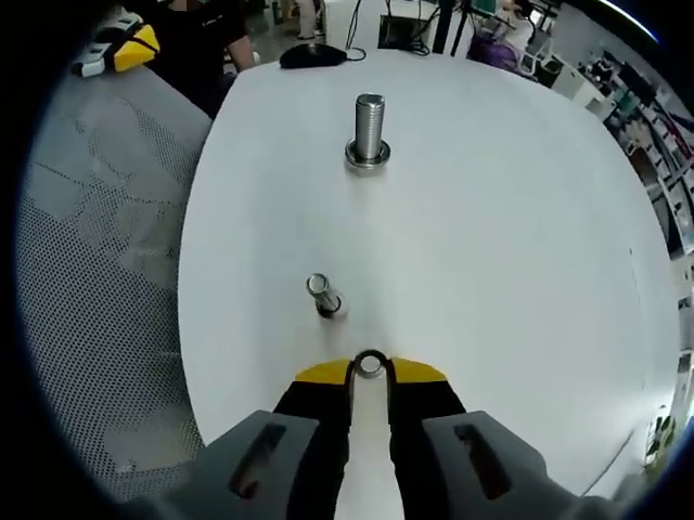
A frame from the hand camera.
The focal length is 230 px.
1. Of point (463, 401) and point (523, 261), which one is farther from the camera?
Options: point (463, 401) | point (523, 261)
point (523, 261)
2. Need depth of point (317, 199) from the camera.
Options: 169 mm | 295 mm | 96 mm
169 mm
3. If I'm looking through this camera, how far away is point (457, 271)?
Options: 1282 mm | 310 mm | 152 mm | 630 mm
152 mm
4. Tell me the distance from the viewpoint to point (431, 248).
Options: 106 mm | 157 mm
157 mm
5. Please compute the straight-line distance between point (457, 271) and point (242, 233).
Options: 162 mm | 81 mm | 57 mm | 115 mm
162 mm
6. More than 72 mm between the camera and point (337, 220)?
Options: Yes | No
Yes
